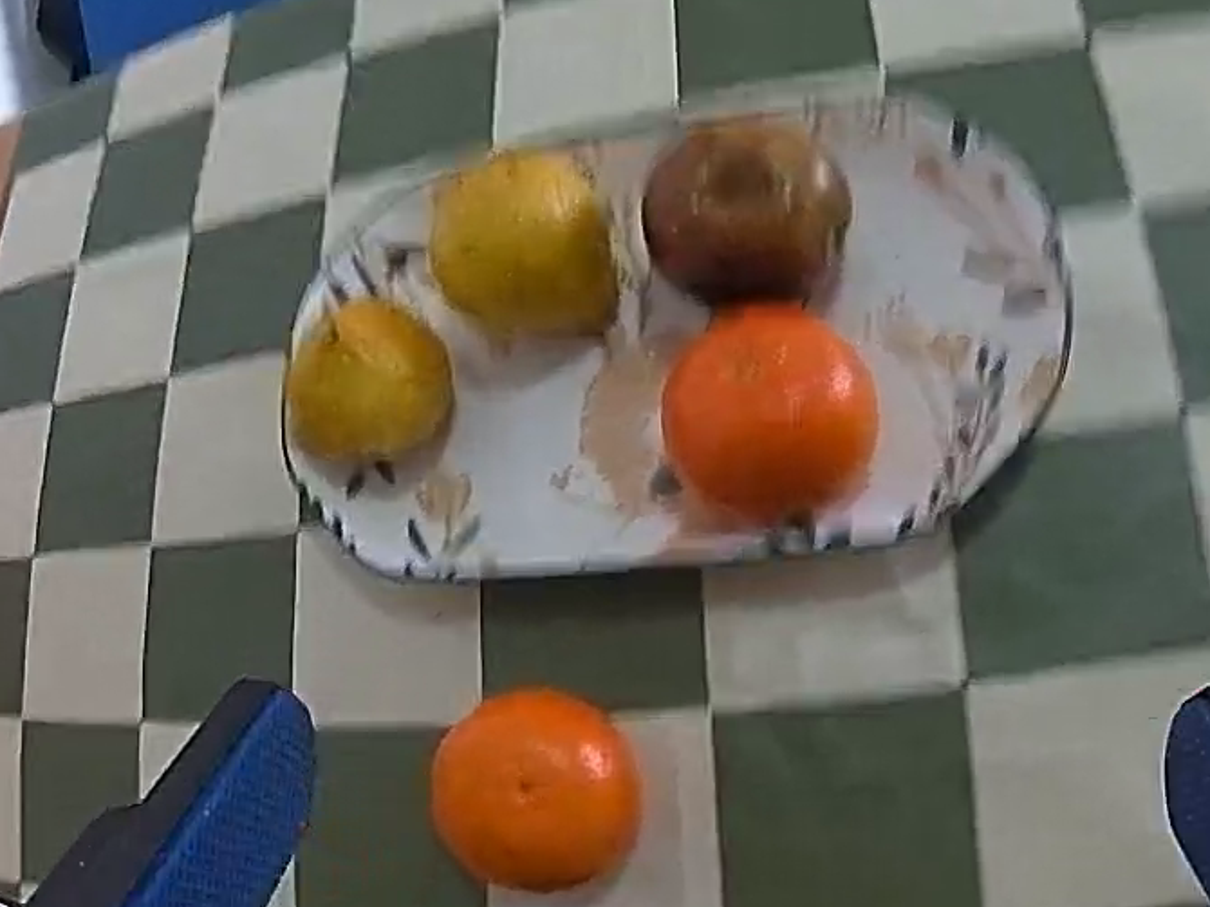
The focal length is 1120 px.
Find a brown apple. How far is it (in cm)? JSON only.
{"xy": [748, 205], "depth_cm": 32.6}
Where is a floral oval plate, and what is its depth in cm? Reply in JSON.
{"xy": [548, 472], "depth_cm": 37.2}
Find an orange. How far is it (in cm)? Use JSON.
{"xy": [539, 783], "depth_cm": 29.5}
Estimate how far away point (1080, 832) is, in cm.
29.6
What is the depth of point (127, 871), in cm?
7.7
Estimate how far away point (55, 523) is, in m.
0.435
